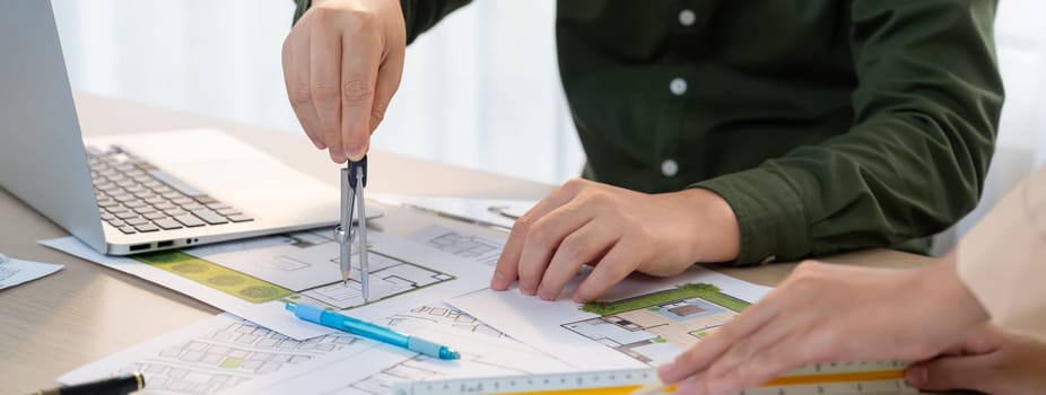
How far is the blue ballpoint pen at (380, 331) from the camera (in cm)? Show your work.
Edges: (285, 306), (460, 356)
Physical size parallel to the image plane: about 14.1 cm
Size in pixels = sqrt((460 - 285)^2 + (356 - 306)^2) = 182 px
Focal length: about 1990 px
Depth = focal length * physical size / size in pixels = 1990 * 14.1 / 182 = 154.2 cm
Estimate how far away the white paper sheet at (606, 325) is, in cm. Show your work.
Edges: (467, 315), (766, 286)
Physical size parallel to the image plane: about 23.8 cm
Size in pixels = sqrt((766 - 467)^2 + (315 - 286)^2) = 300 px
Depth = focal length * physical size / size in pixels = 1990 * 23.8 / 300 = 157.9 cm
